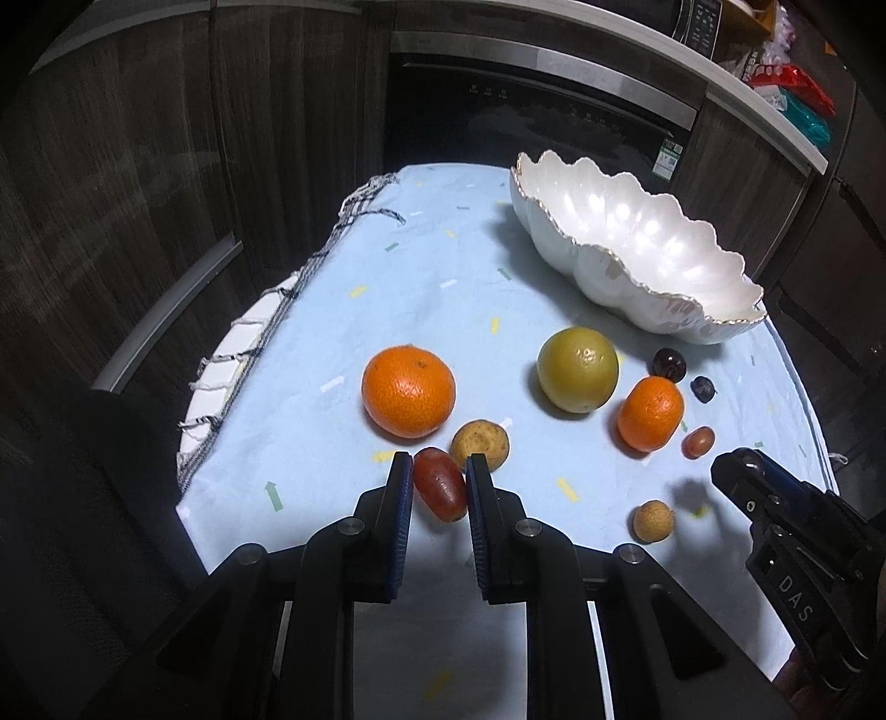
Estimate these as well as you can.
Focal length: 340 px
### So between the red oval fruit at <438, 478> and the orange at <407, 383>, which one is the smaller item in reality?
the red oval fruit

### Relative to the photo, should the white scalloped bowl at <657, 266> be pushed down or up so it arrives at the red oval fruit at <438, 478>?
down

### Which is it for the white scalloped bowl at <657, 266> to reach the orange at <407, 383>: farther from the camera, or closer to it?
closer

### Imagine someone sliding the light blue cloth at <441, 653> over to the white scalloped bowl at <657, 266>. Right or left, in the image?
right

